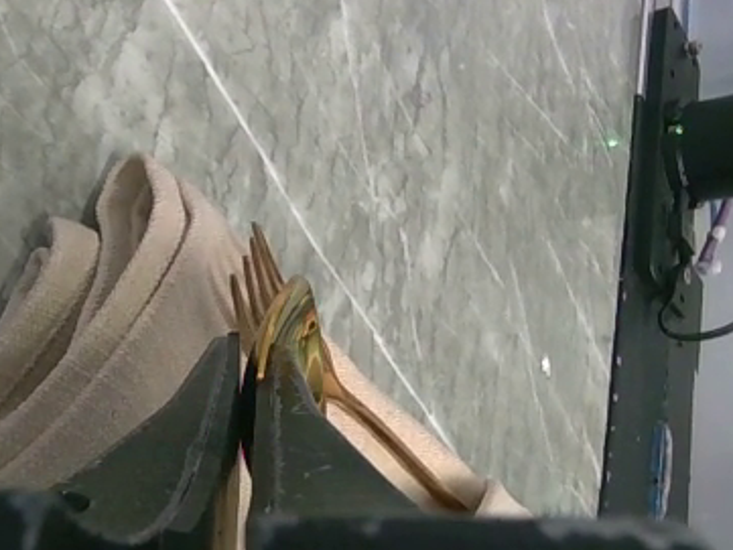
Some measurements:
* **pixel x=5, y=289 distance from lens:** 16.2 centimetres
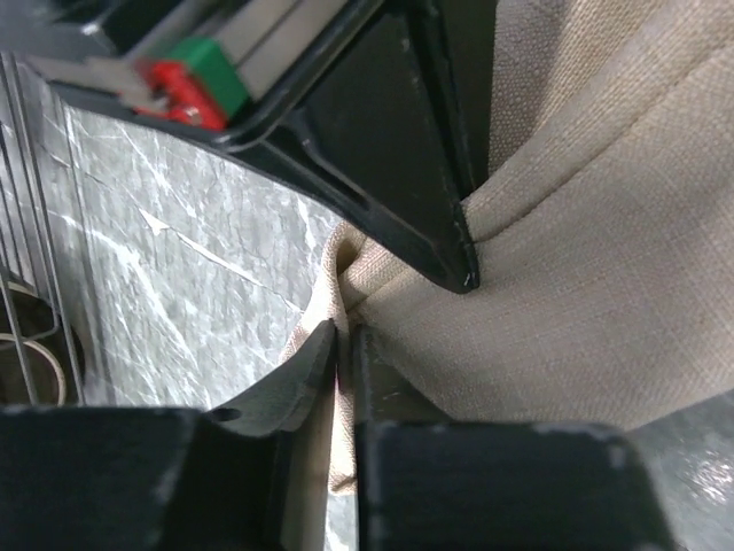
* **pixel x=179, y=340 distance from lens:** 25.4 centimetres
